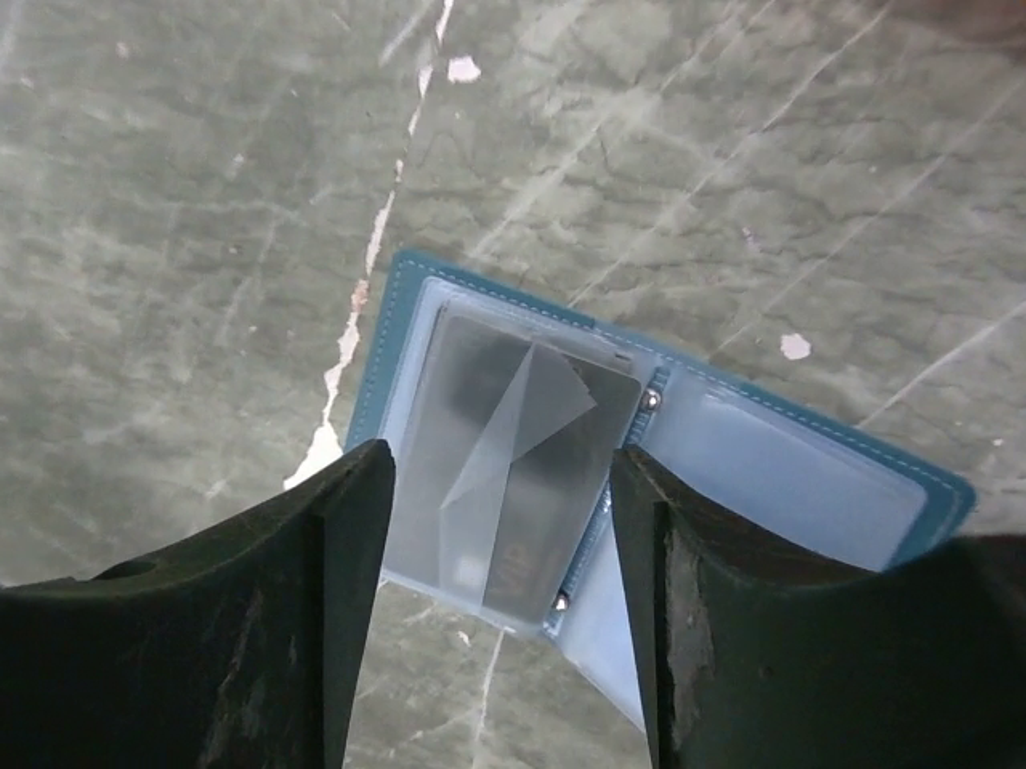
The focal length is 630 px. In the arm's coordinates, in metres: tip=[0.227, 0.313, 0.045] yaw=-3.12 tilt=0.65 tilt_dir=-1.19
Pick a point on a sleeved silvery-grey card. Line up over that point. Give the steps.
Sleeved silvery-grey card: pixel (513, 434)
Going straight down, the gripper lands at: (538, 415)
Gap right in the image ≈ -0.006 m
Gap up in the image ≈ -0.006 m
Image right, in the arm's axes = (cos(yaw), sin(yaw)) = (cos(-3.12), sin(-3.12)) = (-1.000, -0.022)
Image up, in the arm's axes = (-sin(yaw), cos(yaw)) = (0.022, -1.000)
Move = gap right * image right + gap up * image up = -0.006 * (-1.000, -0.022) + (-0.006) * (0.022, -1.000) = (0.006, 0.006) m
Target = tip + move = (0.227, 0.313) + (0.006, 0.006) = (0.233, 0.319) m
Distance to move = sqrt(0.006^2 + 0.006^2) = 0.008 m
Lined up before moving (within 0.02 m)? 0.008 < 0.02, so yes
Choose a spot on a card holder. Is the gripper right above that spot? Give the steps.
Card holder: pixel (786, 457)
Going straight down, the gripper lands at: (538, 415)
Gap right in the image ≈ 0.067 m
Gap up in the image ≈ -0.008 m
Image right, in the arm's axes = (cos(yaw), sin(yaw)) = (cos(-3.12), sin(-3.12)) = (-1.000, -0.022)
Image up, in the arm's axes = (-sin(yaw), cos(yaw)) = (0.022, -1.000)
Move = gap right * image right + gap up * image up = 0.067 * (-1.000, -0.022) + (-0.008) * (0.022, -1.000) = (-0.067, 0.007) m
Target = tip + move = (0.227, 0.313) + (-0.067, 0.007) = (0.160, 0.320) m
Distance to move = sqrt((-0.067)^2 + 0.007^2) = 0.067 m
Lined up (within 0.02 m)? 0.067 >= 0.02, so no
